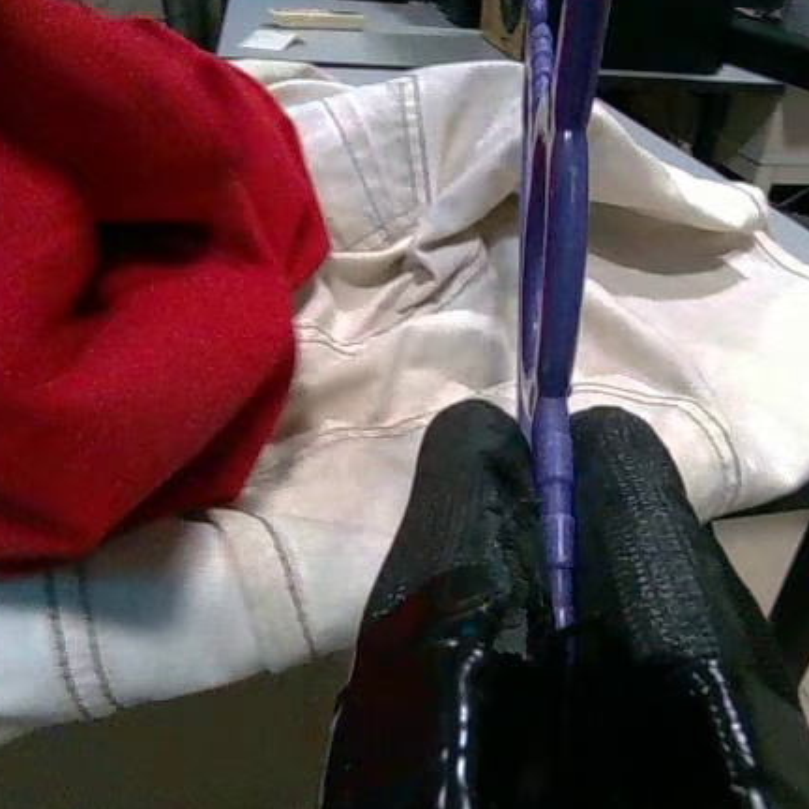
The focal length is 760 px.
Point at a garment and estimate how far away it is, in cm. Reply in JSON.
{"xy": [15, 313], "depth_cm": 13.0}
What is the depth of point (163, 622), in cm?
17.1
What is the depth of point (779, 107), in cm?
96.1
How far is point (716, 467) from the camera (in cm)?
23.3
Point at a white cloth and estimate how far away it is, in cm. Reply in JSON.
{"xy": [759, 360], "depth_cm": 32.0}
